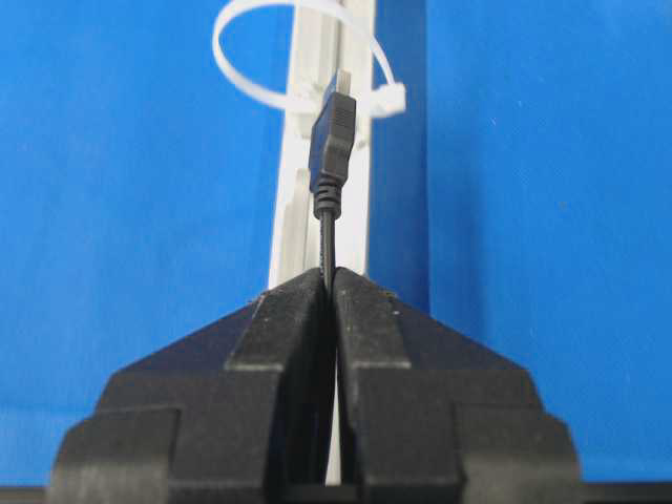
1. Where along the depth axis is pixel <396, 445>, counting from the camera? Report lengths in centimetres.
6.8 cm
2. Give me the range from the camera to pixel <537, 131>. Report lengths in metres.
0.257 m
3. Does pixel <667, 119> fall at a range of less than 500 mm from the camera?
yes
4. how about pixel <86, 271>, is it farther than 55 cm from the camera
no
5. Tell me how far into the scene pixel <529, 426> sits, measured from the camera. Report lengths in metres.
0.070 m
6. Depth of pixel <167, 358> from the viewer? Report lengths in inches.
3.4 in
